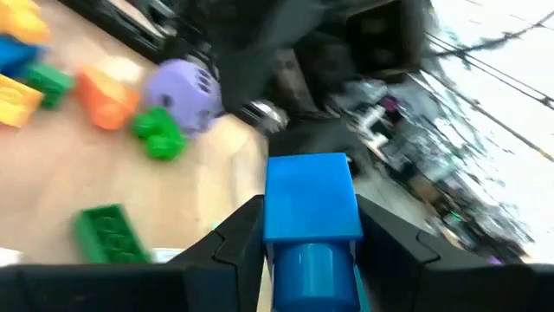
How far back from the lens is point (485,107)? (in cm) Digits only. 346.6
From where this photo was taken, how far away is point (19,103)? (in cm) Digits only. 22.2
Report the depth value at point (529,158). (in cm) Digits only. 327.8
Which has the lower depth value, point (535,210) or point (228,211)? point (228,211)
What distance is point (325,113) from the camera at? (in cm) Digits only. 19.6
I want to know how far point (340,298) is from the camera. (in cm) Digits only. 7.2
